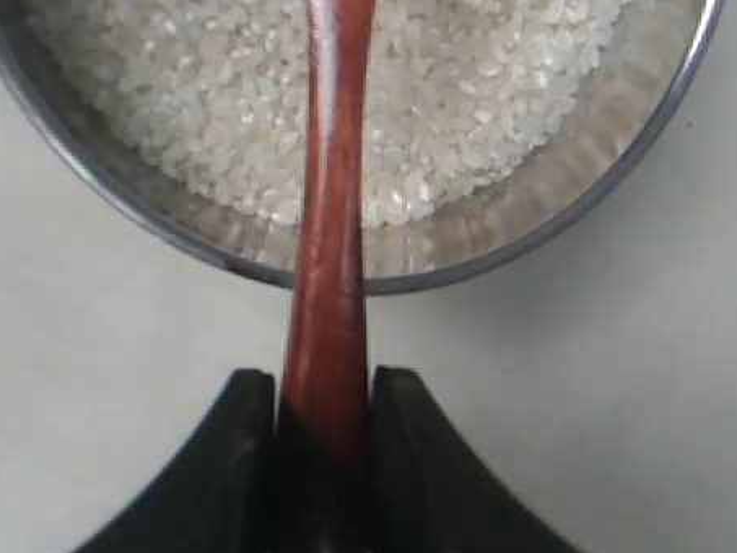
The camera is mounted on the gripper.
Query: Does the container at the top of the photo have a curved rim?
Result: Yes, its rim is curved.
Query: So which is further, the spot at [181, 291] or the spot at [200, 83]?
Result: The spot at [181, 291].
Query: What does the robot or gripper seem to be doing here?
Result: It seems to be using a utensil to scoop or stir rice in a bowl.
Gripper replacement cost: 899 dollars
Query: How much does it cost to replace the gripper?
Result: Replacing the gripper costs 899 dollars.
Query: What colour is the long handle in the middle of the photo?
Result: Dark reddish brown
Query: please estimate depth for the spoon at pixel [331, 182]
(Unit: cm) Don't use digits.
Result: Ten centimetres.
